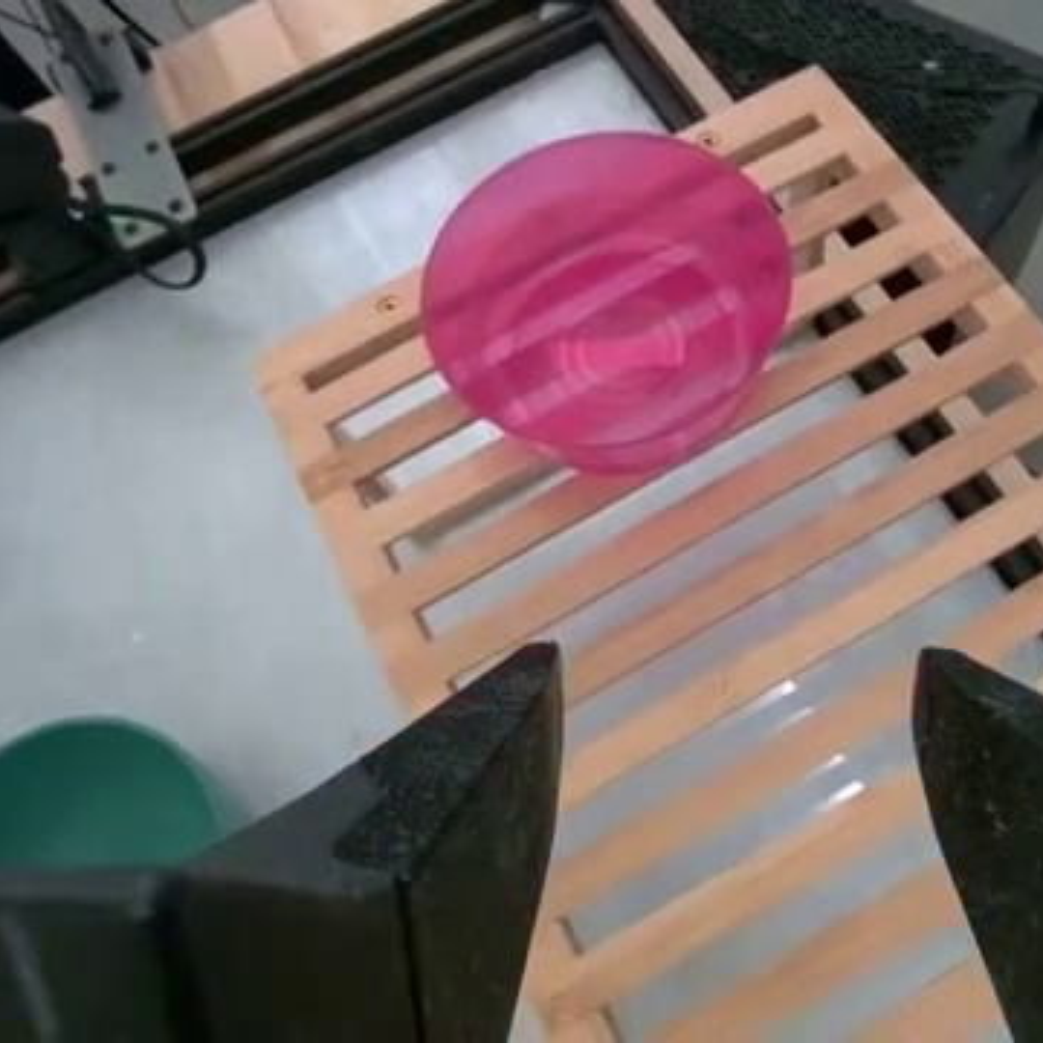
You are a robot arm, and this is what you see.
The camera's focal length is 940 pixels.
Q1. To slide the slats away from the centre of the photo, which side of it should I push, right or left? Answer in JSON.
A1. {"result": "left"}

Q2. Would the slats have to move leftward in the picture to reach its centre? Answer in JSON.
A2. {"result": "yes"}

